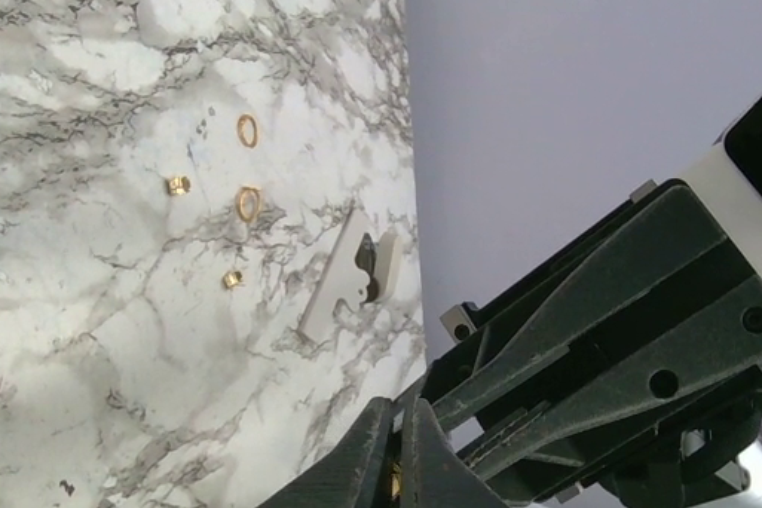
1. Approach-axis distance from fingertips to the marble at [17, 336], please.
I'd say 9.2 centimetres.
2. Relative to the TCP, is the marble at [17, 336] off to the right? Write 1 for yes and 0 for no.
0
